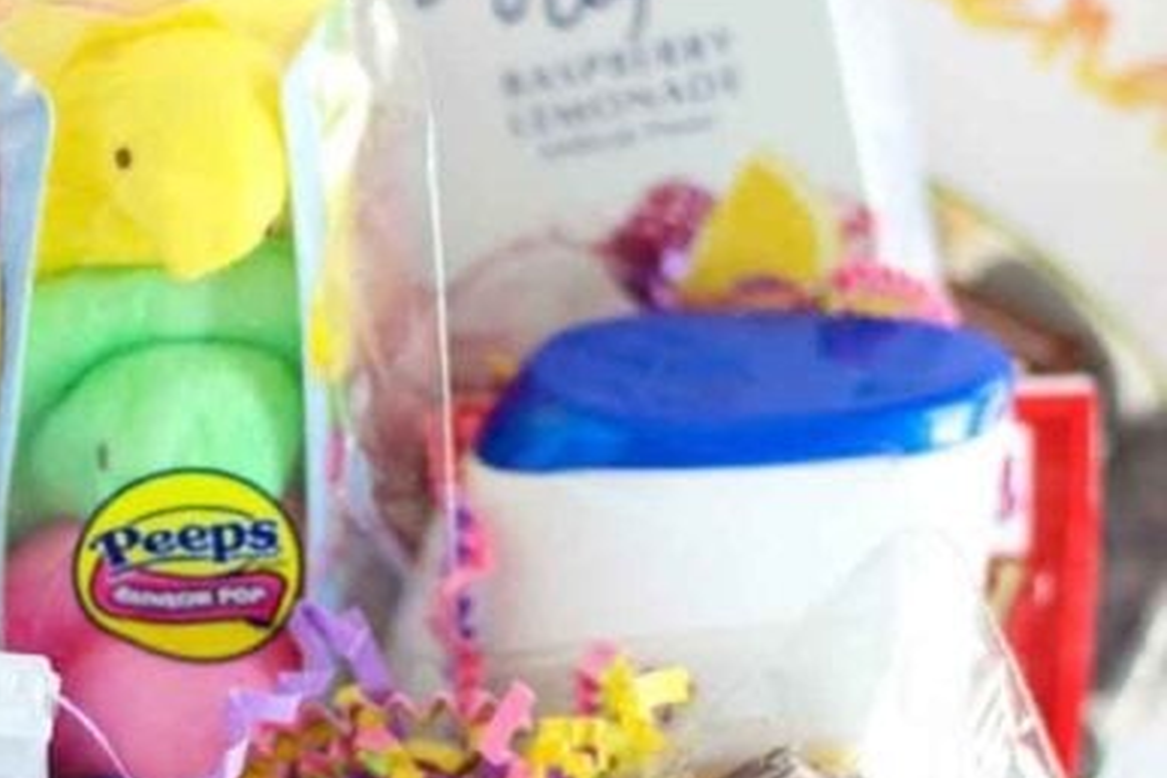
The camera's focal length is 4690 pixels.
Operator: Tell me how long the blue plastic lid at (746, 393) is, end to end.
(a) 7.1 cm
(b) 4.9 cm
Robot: a
